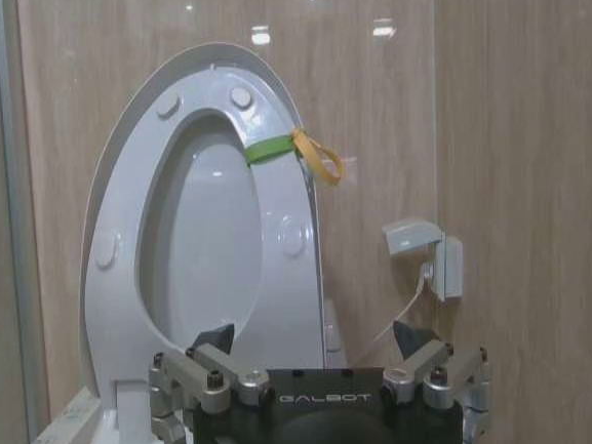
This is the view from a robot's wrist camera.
| camera-to-point [578, 206] distance | 14.3 inches |
| nearest to cam (point [479, 24]|point [72, 220]) | point [479, 24] |
| closest between point [285, 356] and point [175, 227] | point [285, 356] |
| point [139, 341] z distance from camera | 20.3 inches |
| range to point [487, 128] | 22.4 inches |
| Distance (point [578, 206], point [175, 227]) | 22.8 inches |
